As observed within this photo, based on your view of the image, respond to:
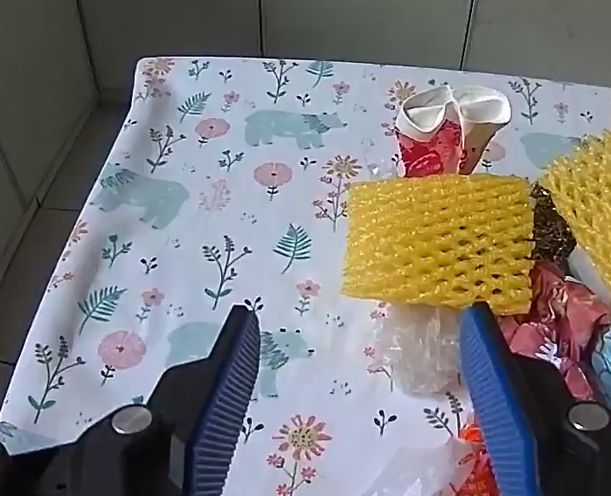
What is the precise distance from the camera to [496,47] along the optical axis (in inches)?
37.65

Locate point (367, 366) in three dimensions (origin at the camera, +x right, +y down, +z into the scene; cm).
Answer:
(2.7, 5.4, 23.8)

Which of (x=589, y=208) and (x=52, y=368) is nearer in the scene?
(x=589, y=208)

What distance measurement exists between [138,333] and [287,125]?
0.17 m

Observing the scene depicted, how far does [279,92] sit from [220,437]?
0.31 meters

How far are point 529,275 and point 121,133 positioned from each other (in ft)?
0.86

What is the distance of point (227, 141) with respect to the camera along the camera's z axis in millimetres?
338

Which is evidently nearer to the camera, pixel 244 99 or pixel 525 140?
pixel 525 140

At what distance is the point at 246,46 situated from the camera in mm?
998

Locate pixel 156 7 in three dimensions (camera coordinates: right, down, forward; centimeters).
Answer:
(-29.9, -45.3, 94.0)

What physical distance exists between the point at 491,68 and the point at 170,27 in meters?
0.65

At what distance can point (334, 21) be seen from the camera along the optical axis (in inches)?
37.13

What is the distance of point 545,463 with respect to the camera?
6.9 centimetres

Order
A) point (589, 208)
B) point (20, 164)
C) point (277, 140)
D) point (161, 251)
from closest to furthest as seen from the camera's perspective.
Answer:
point (589, 208) → point (161, 251) → point (277, 140) → point (20, 164)

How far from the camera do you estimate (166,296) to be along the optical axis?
262 millimetres

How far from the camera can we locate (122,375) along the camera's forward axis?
0.23 m

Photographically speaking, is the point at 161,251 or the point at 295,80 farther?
the point at 295,80

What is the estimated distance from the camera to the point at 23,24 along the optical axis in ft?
2.50

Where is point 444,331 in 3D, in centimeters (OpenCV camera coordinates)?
(5.5, 3.4, 21.1)

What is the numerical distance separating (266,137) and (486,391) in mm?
270

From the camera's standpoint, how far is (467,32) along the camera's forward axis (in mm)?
937

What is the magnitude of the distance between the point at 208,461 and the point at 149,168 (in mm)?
265

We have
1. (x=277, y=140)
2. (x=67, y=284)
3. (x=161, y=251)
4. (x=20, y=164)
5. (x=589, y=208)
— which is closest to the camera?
(x=589, y=208)
